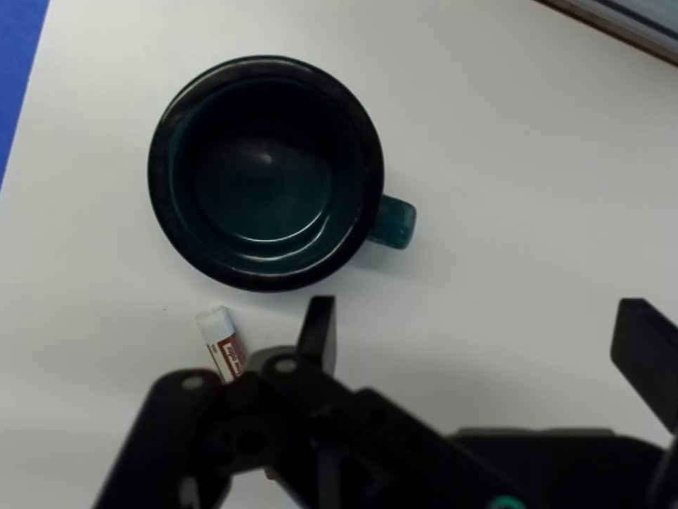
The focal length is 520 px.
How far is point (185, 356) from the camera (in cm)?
32.1
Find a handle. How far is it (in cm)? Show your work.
Location: (395, 221)
Endpoints: (386, 245), (402, 201)
Span in the image = √((402 − 386)² + (245 − 201)²) = 47 px
Physical span ≈ 2.4 cm
Distance from the camera = focal length × physical span ÷ span in the image = 520 × 2.4 ÷ 47 = 26.6 cm
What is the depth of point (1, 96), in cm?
27.7
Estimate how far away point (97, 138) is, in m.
0.291
